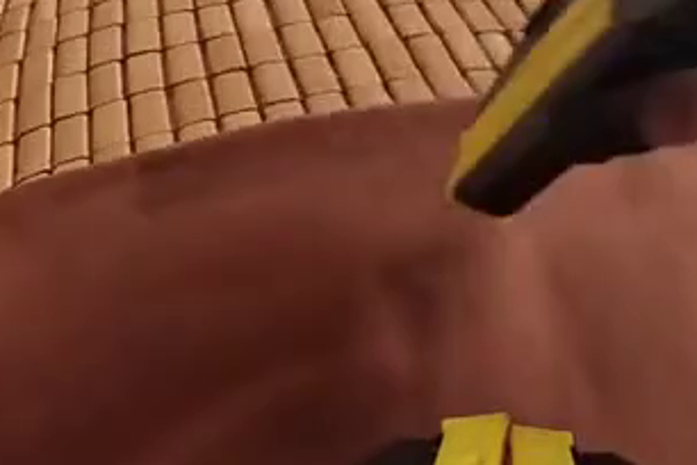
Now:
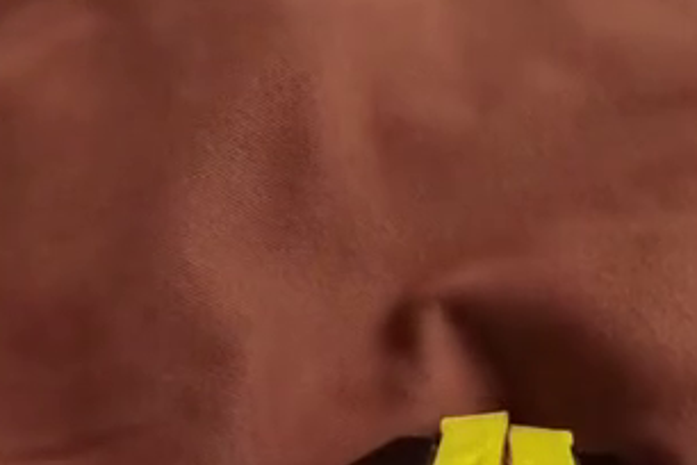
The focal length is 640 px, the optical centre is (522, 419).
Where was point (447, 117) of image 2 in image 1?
[398, 367]
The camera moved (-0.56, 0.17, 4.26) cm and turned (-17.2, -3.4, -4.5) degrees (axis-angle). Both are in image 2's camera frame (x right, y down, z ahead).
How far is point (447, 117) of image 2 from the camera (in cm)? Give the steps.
Same point in image 1: (398, 367)
Lens distortion: too large to triangulate
Estimated depth ≈ 21.5 cm
